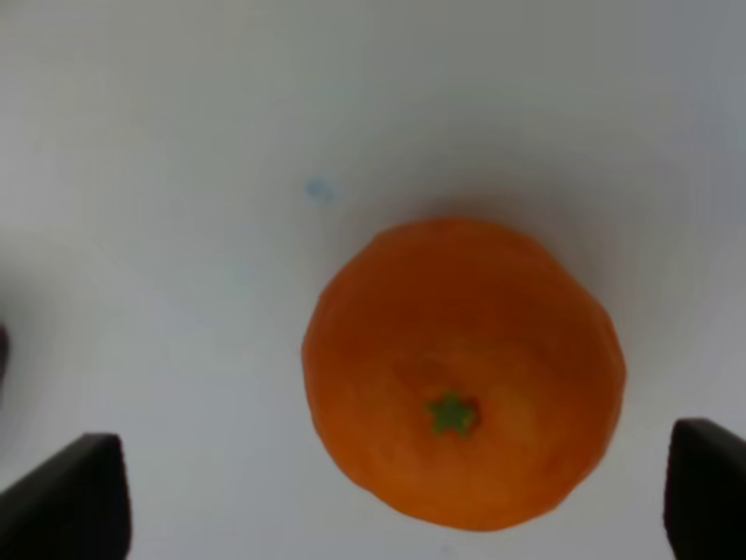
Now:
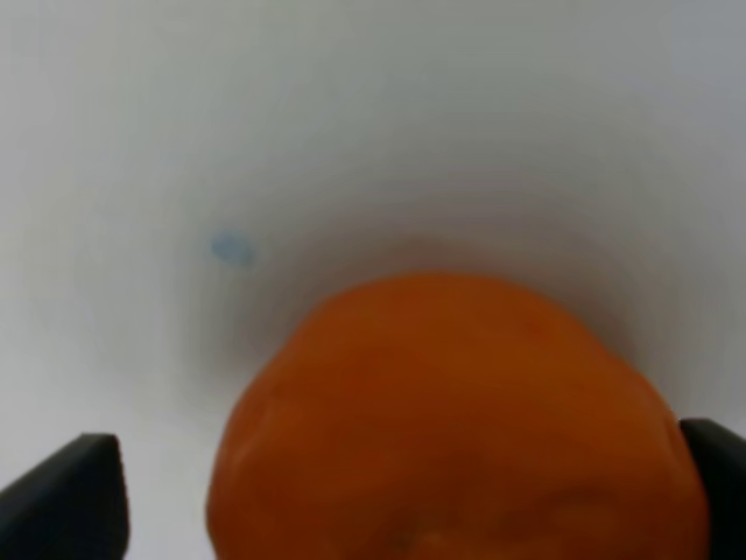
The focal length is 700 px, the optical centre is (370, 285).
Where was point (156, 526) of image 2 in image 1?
[225, 387]
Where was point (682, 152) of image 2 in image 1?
[624, 167]
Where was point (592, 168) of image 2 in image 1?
[564, 170]
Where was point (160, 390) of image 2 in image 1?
[247, 286]
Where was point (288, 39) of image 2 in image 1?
[377, 57]
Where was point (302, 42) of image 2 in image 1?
[386, 60]
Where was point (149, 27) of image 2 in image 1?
[288, 37]
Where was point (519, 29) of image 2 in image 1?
[527, 72]
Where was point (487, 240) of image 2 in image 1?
[489, 210]
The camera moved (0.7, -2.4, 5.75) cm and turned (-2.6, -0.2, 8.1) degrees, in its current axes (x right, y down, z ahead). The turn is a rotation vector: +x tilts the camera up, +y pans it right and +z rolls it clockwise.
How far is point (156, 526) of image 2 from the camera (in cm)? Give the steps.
Same point in image 1: (225, 387)
Lens distortion: small
Without the rotation = (225, 387) rotated by (2.6, 0.2, -8.1) degrees = (242, 374)
Disparity in y = 374 - 526 = -152 px
Pixels from centre = 374 - 285 = 89 px
Depth = (focal length * move down - pixels from centre * move ahead) / disparity = (700 * (-2.4) - 89 * 5.75) / (-152) = (-1680 - 511.75) / (-152) = -2191.75 / (-152) = 14.4 cm
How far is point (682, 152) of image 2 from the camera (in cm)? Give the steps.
Same point in image 1: (624, 167)
Lens distortion: small
Without the rotation = (624, 167) rotated by (2.6, 0.2, -8.1) degrees = (608, 99)
Disparity in x = 608 - 682 = -74 px
Pixels from centre = 608 - 370 = 238 px
Depth = (focal length * move right - pixels from centre * move ahead) / disparity = (700 * 0.7 - 238 * 5.75) / (-74) = (490 - 1368.5) / (-74) = -878.5 / (-74) = 11.9 cm
